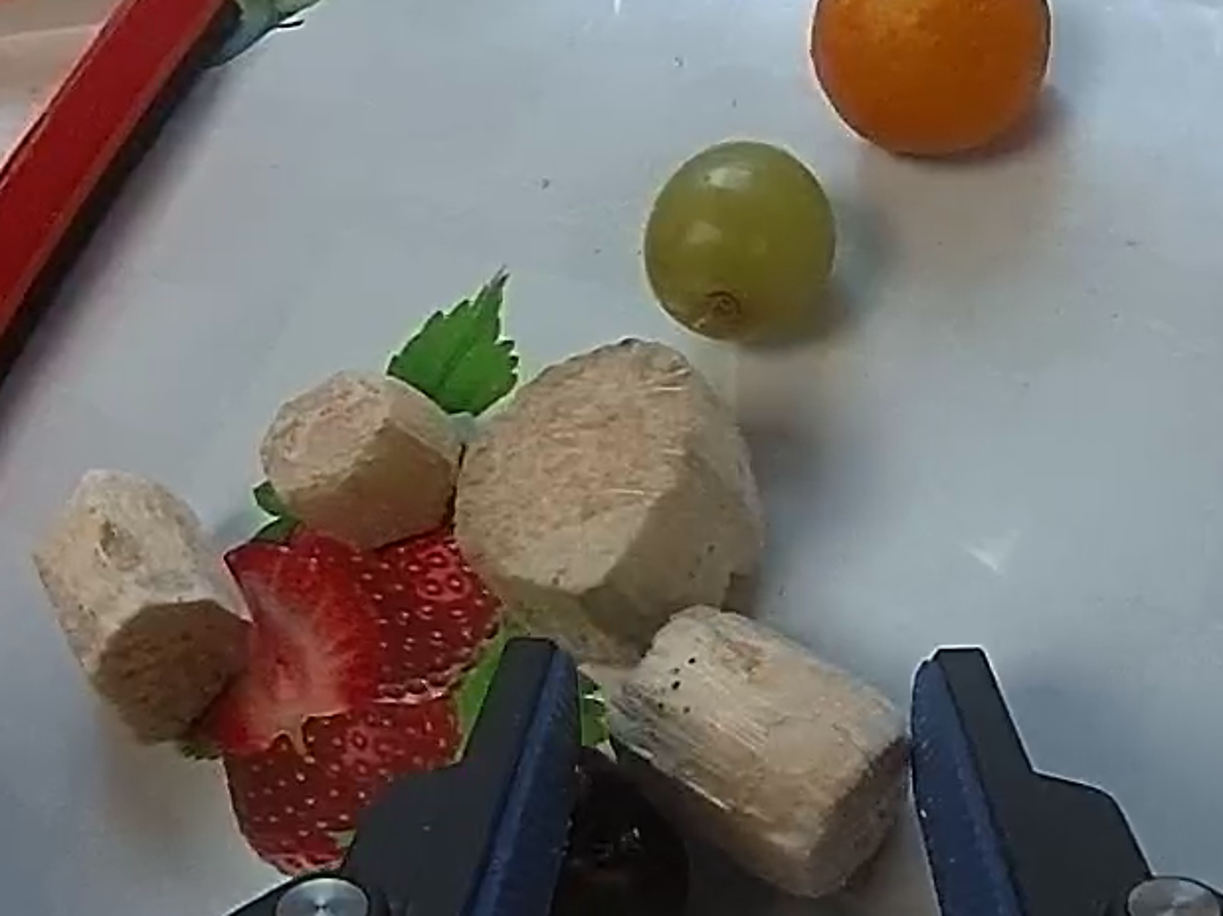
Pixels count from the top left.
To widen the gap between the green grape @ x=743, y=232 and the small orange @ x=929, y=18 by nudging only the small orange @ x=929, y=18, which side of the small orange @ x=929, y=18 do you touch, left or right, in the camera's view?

left

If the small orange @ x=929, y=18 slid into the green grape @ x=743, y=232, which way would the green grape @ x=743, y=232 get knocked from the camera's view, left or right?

left

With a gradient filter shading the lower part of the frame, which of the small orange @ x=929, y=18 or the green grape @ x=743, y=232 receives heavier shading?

the green grape

